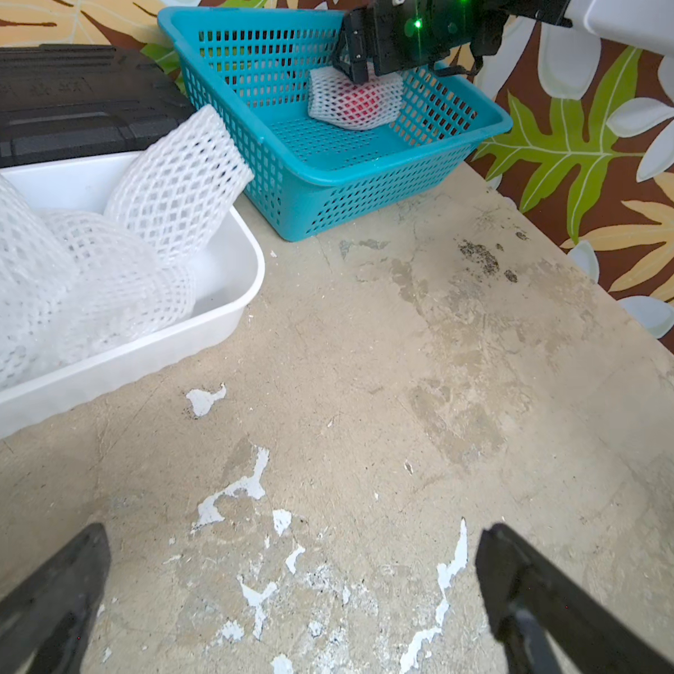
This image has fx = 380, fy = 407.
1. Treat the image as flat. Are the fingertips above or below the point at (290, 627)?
above
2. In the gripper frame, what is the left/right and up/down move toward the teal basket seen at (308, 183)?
right 0.010 m, up 0.050 m
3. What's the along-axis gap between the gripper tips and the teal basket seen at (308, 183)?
about 0.265 m
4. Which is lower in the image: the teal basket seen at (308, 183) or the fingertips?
the fingertips
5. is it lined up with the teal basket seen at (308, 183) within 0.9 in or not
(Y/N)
N
